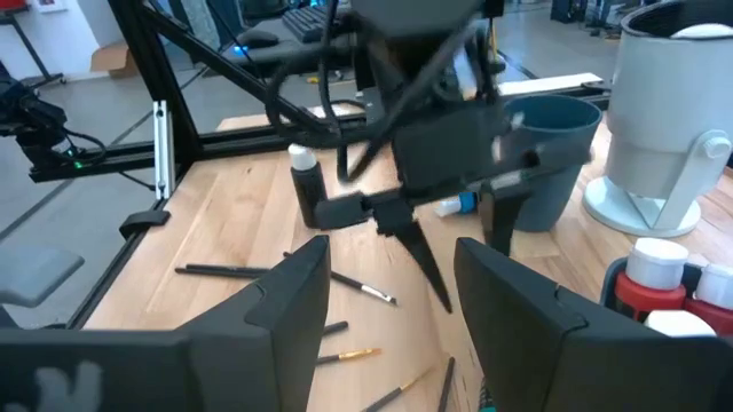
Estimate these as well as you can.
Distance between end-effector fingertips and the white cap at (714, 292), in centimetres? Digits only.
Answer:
20.6
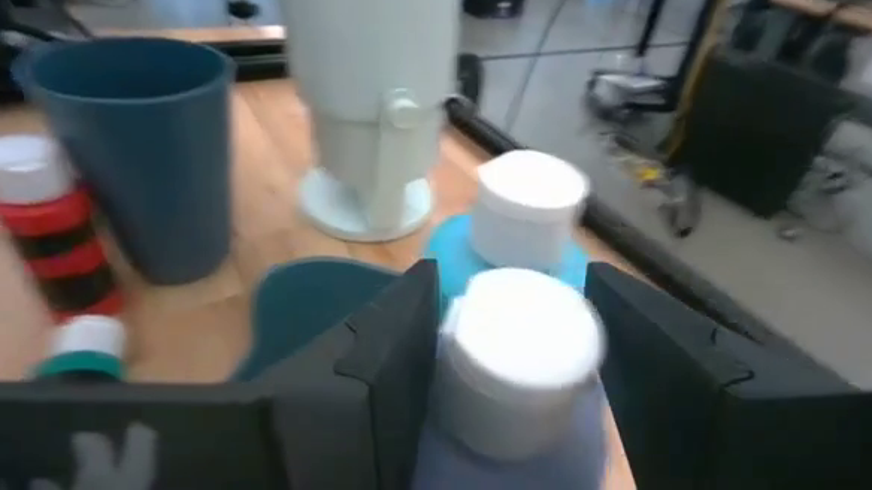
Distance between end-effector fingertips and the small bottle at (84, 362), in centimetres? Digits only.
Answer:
20.3
